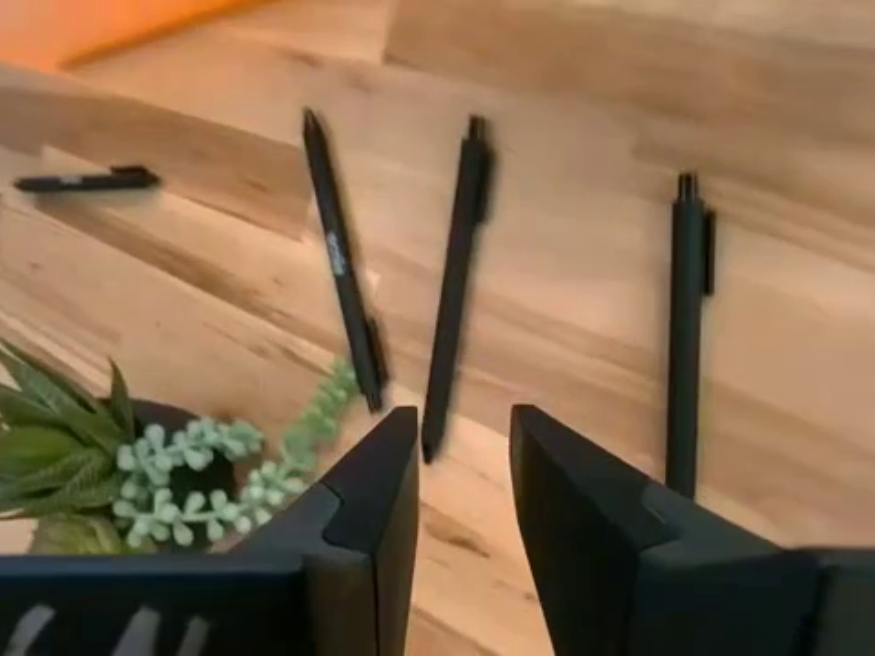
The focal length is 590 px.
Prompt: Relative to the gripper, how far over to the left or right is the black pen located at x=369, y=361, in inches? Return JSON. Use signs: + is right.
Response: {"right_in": -1.2}

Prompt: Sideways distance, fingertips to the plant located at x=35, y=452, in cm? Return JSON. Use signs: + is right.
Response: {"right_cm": -16.7}

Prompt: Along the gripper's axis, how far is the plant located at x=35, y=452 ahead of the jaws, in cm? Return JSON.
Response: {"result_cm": 11.2}

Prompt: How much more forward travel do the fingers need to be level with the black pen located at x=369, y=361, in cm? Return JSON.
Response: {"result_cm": 14.6}

